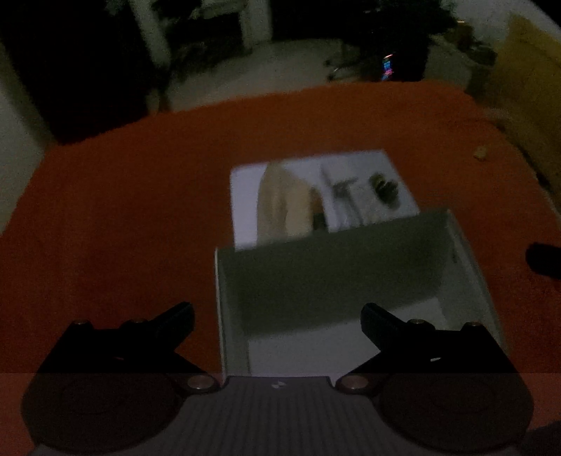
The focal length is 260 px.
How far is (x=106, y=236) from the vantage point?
50.1cm

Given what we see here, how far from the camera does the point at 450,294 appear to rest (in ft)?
1.130

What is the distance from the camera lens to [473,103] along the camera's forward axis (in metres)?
0.674

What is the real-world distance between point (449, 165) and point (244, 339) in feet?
1.993

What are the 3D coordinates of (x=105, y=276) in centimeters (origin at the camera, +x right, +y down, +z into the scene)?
(-36.3, 6.6, 44.9)

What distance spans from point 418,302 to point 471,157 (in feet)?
1.568

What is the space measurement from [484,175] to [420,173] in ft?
0.703

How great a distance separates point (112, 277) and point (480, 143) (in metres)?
1.026

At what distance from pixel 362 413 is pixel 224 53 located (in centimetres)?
315.6

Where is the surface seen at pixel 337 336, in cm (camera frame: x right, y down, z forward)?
(8.5, 13.7, 36.5)

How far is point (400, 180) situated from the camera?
476mm

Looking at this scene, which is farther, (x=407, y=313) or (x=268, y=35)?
(x=268, y=35)

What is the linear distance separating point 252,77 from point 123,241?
1.979m

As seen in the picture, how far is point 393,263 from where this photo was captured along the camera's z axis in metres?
0.414

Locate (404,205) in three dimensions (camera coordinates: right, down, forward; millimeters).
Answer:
(229, -72, 442)

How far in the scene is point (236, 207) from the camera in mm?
461

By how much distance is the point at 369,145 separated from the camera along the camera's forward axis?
578 millimetres

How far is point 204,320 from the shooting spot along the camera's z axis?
39.6cm

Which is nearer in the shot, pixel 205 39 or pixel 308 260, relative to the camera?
pixel 308 260

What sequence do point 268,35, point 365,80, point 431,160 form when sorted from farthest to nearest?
point 268,35
point 365,80
point 431,160

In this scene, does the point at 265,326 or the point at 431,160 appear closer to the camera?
the point at 265,326

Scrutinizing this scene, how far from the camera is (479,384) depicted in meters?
0.047

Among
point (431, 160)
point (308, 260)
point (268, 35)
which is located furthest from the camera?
point (268, 35)
